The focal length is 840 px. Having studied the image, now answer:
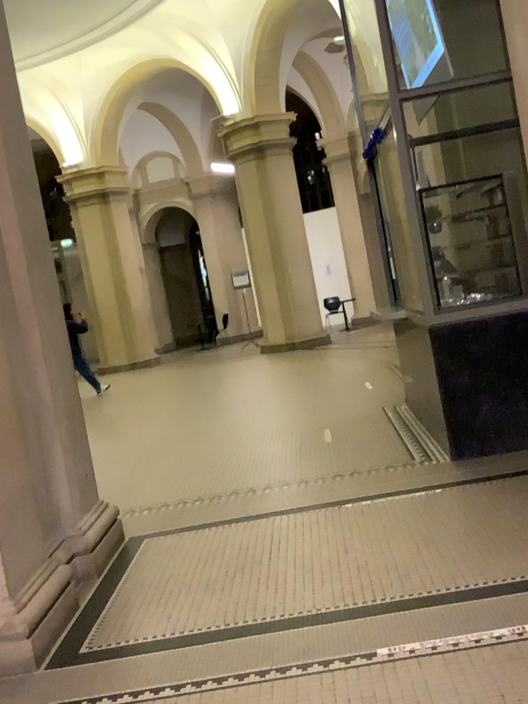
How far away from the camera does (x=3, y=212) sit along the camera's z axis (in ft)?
14.8

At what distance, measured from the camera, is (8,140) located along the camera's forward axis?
4771 millimetres

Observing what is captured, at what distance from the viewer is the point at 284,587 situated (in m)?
3.97

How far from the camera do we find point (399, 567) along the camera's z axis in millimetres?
3955

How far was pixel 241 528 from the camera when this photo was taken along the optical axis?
500cm

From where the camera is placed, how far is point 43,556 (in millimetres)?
4223

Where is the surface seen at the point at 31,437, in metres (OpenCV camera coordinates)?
(-1.20, 0.44, 4.39)

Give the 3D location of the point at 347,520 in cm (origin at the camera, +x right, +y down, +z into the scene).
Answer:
(47, 95, 481)

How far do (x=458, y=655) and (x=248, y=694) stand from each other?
2.47 ft

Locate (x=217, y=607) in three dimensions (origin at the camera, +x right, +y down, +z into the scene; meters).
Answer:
(-0.21, 1.15, 3.88)

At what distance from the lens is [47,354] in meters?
4.77

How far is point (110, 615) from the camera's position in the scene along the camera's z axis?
4021mm

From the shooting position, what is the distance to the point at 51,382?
15.6 feet
